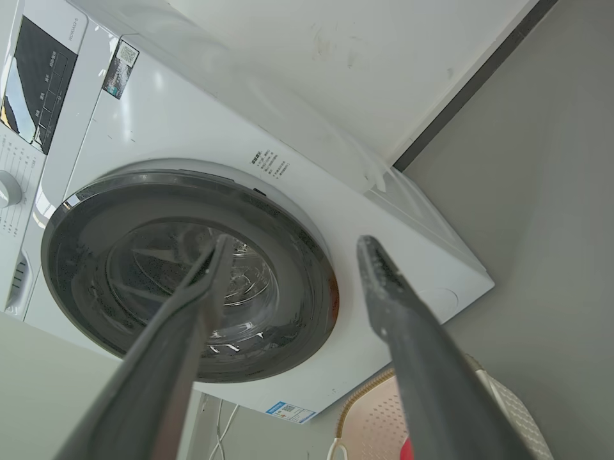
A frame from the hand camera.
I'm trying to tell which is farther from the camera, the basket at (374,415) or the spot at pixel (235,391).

The spot at pixel (235,391).

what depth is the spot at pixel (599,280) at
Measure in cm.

50.3 cm.

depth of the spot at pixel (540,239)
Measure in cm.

61.7 cm.

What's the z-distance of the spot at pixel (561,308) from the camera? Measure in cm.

53.0 cm.

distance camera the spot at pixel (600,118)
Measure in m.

0.625 m.

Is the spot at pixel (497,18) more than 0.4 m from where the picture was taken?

Yep.

